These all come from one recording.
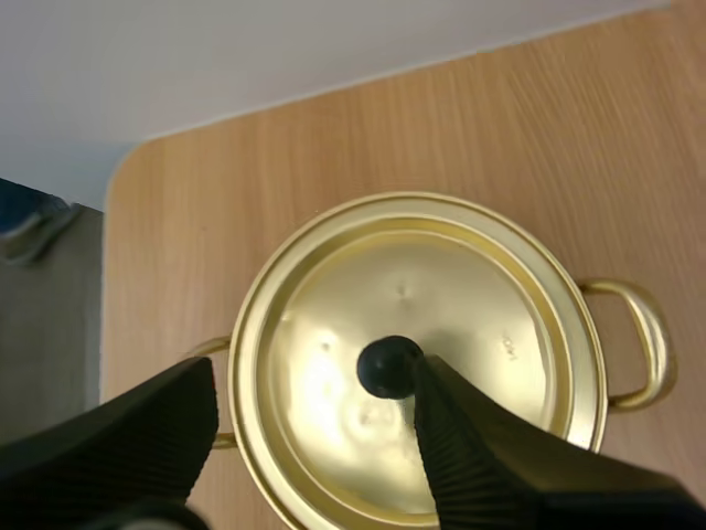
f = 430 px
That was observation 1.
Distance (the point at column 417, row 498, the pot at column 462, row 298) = 88 mm
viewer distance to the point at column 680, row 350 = 233 mm
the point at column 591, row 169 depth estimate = 262 mm
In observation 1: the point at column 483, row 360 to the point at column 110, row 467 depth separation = 115 mm
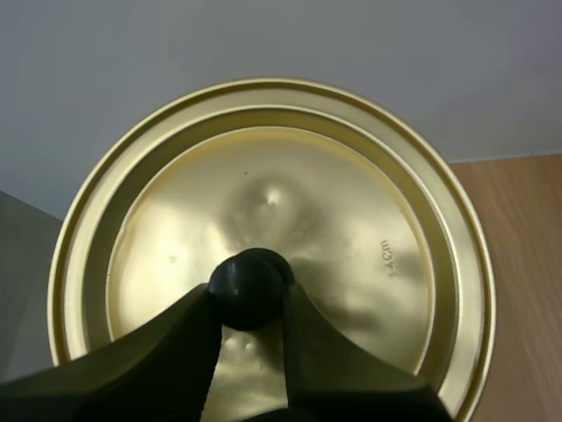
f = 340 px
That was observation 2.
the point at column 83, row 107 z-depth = 269 mm
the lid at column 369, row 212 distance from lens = 148 mm
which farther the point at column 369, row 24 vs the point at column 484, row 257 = The point at column 369, row 24
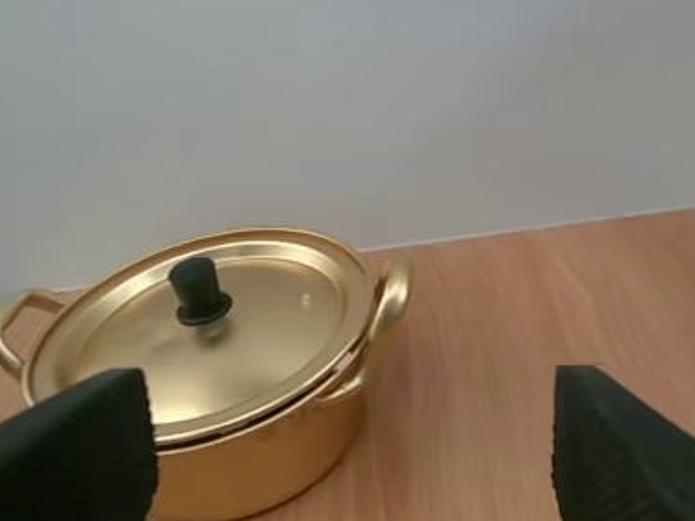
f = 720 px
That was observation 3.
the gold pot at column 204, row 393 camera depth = 320 mm
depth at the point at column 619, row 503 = 84 mm
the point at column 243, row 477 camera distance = 325 mm
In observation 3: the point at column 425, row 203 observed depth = 515 mm
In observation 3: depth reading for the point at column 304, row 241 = 406 mm
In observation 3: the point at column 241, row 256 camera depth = 417 mm
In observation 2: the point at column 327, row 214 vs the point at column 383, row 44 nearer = The point at column 327, row 214
